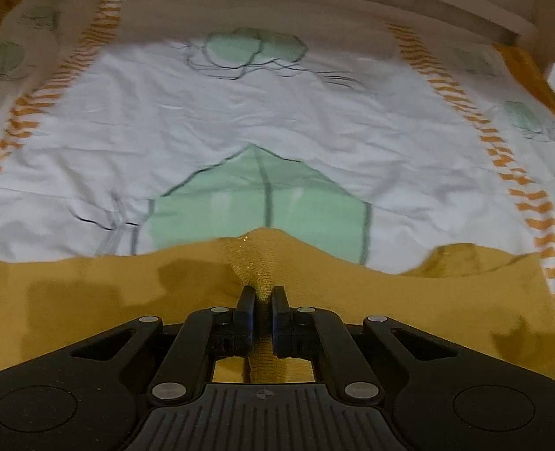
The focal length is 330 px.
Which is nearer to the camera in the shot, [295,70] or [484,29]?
[295,70]

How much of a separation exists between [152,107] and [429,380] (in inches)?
19.92

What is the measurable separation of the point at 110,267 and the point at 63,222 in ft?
0.317

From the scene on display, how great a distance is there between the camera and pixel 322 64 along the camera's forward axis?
59.6 centimetres

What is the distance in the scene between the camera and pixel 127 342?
0.254ft

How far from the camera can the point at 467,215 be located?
357mm

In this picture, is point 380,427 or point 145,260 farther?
point 145,260

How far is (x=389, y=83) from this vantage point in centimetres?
57.2

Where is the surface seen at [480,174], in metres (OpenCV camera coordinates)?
(0.300, -0.074, 0.412)

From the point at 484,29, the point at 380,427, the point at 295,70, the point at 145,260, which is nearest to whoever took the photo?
the point at 380,427

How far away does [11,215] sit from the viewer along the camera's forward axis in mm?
299

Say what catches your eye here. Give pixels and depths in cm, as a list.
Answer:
- garment [49, 300]: 23.9 cm

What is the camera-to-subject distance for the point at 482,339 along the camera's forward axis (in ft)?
0.812

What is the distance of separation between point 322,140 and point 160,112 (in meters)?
0.243

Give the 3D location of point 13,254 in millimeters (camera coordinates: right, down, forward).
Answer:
(-279, 32, 263)

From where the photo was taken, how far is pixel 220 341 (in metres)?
0.099

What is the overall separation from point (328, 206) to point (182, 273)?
15.8 centimetres

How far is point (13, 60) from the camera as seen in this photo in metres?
0.473
